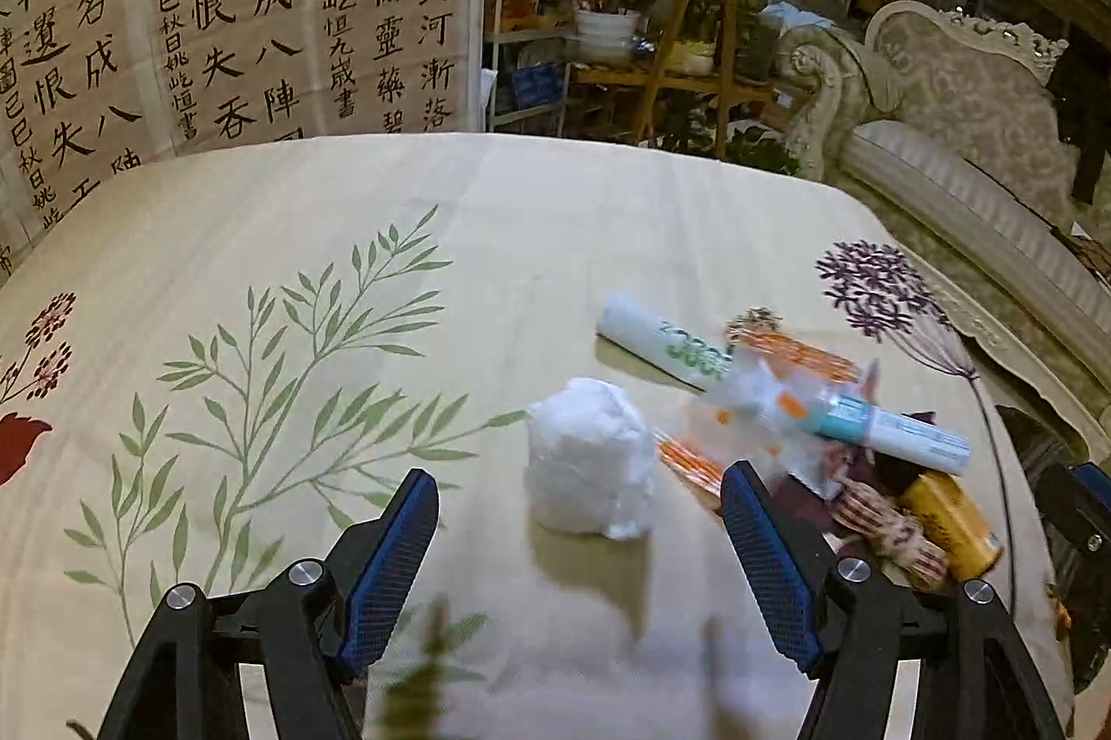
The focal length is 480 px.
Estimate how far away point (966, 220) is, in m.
1.001
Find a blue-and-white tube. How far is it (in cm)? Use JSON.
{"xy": [883, 428], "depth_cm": 14.9}
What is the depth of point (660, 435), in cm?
17.0
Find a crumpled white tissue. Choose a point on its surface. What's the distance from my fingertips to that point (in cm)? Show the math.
Where the fingertips would meet: pixel (577, 479), depth: about 13.1 cm
Crumpled white tissue: pixel (588, 466), depth: about 12.4 cm
Ahead = object depth - fingertip depth = 12.4 - 13.1 = -0.7 cm
Right of the fingertips: about 0.3 cm
Down from the fingertips: about -0.5 cm
Distance = sqrt(ahead^2 + right^2 + down^2) = sqrt((-0.7)^2 + 0.3^2 + (-0.5)^2) = 0.9 cm
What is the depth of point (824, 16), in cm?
251.6
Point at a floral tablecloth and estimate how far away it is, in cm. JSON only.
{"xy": [278, 238], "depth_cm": 23.0}
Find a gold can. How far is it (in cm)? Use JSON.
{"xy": [953, 521], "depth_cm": 12.9}
